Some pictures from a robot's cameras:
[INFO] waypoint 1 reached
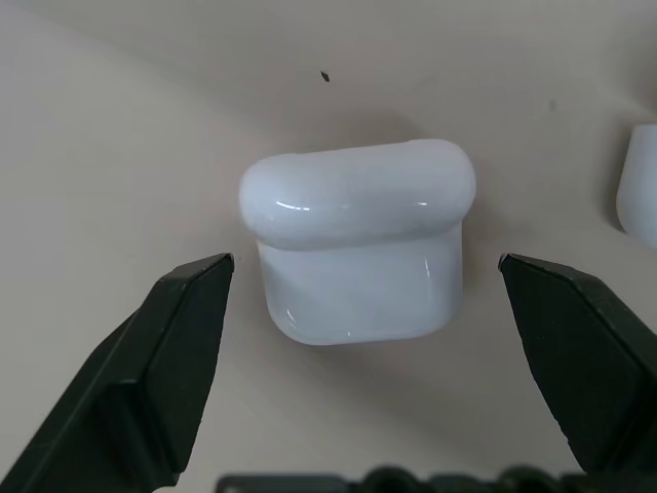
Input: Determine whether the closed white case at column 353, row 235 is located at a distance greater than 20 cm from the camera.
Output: no
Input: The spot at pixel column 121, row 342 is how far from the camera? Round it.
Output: 6 cm or so.
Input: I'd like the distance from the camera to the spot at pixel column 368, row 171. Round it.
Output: That's 8 cm.
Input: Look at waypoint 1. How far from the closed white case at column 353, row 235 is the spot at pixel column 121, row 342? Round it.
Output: Best guess: 5 cm.
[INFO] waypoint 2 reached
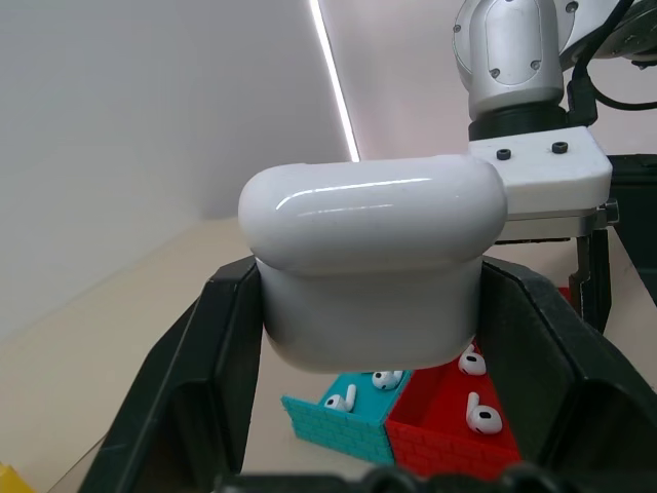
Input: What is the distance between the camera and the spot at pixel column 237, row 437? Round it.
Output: 7 cm from the camera.
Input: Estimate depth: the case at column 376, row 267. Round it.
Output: Estimated at 8 cm.
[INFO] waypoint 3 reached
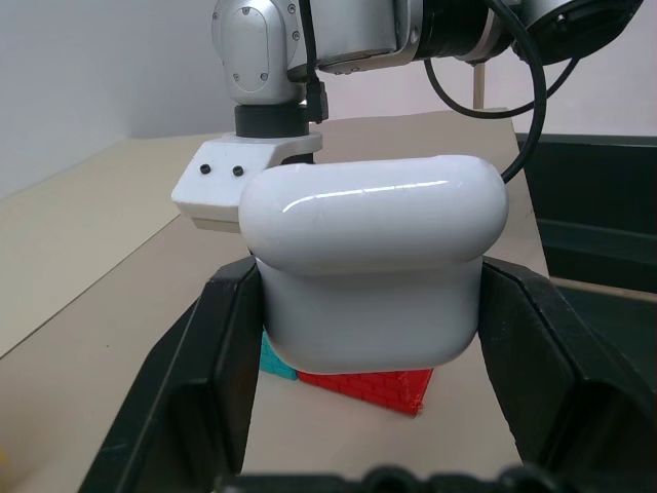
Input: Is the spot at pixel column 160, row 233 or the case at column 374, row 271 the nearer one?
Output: the case at column 374, row 271
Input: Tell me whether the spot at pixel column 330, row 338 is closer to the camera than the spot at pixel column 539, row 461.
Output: no
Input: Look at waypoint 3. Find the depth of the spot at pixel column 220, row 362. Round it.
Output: The depth is 6 cm.
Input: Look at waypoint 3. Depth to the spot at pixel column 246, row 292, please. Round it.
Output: The camera is 8 cm from the spot at pixel column 246, row 292.
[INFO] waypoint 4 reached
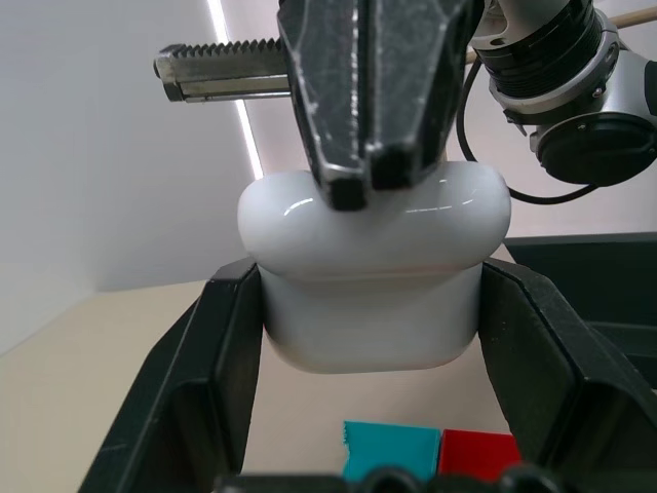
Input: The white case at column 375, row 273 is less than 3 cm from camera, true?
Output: no
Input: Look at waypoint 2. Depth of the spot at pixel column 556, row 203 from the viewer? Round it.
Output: Somewhere near 14 cm.
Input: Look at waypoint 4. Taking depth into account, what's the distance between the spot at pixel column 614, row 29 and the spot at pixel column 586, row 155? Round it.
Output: The distance is about 7 cm.
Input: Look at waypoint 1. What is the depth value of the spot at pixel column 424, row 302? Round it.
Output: The depth is 10 cm.
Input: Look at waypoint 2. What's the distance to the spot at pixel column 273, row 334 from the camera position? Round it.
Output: Around 9 cm.
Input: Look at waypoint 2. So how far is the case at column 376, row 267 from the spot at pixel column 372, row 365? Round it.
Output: Around 3 cm, point to point.
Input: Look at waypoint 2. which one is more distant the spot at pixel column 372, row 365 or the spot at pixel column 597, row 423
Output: The spot at pixel column 372, row 365 is farther.
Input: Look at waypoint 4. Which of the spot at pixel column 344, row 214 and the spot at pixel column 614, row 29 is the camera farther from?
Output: That's the spot at pixel column 614, row 29.
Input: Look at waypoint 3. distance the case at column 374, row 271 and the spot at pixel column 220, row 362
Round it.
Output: I get 3 cm.
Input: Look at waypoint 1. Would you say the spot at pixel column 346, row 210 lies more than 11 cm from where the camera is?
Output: no
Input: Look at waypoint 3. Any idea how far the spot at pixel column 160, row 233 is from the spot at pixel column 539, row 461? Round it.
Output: Looks like 44 cm.
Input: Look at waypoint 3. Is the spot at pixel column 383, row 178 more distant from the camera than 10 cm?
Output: no
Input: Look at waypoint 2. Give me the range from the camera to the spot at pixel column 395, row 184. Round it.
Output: Estimated at 7 cm.
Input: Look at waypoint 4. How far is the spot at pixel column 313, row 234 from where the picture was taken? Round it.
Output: Somewhere near 7 cm.
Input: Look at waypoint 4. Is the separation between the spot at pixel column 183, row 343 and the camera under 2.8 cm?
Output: no
